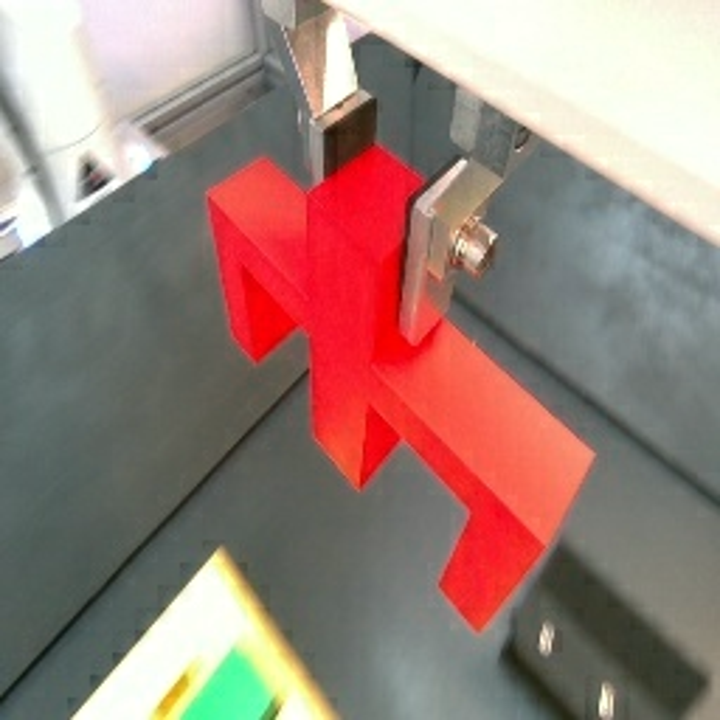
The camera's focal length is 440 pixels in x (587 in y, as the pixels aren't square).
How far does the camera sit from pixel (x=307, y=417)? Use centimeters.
46.6 cm.
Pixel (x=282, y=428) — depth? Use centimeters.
45.9 cm.
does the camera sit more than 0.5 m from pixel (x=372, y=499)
No.
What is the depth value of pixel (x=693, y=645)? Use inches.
14.1 in.
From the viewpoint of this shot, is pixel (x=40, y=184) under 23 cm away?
No.
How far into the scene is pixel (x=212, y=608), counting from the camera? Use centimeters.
32.0 cm.
